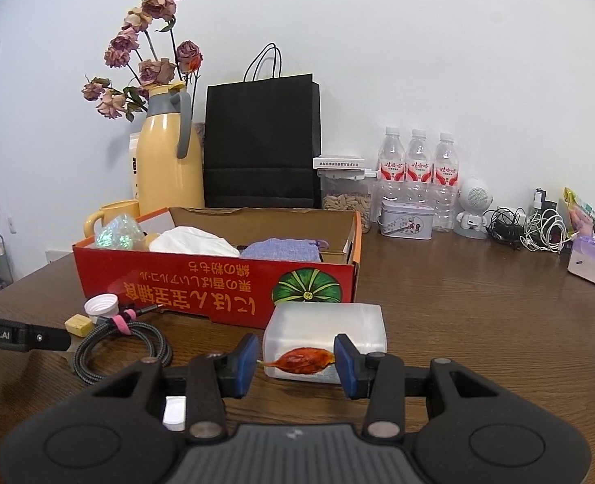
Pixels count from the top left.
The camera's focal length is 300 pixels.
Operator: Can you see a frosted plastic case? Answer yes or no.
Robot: yes
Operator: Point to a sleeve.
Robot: I don't see any sleeve in this image.
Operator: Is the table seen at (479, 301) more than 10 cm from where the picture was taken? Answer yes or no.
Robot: yes
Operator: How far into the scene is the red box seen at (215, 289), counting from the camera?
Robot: ~26.2 cm
